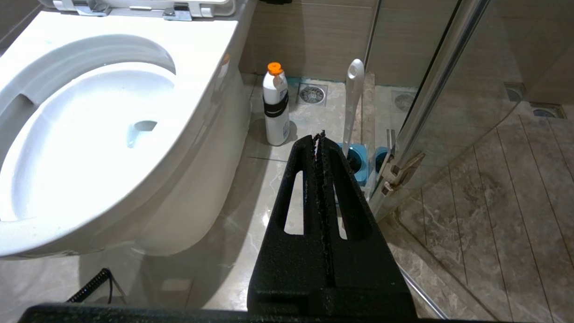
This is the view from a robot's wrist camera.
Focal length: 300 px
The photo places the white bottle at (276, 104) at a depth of 774mm.
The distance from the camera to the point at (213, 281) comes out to 707mm.
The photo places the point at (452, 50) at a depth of 302mm.
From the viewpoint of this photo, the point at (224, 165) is 791mm away.
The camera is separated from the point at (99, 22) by 582mm.
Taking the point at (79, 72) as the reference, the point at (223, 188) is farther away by 205mm.
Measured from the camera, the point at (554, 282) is 664mm away.
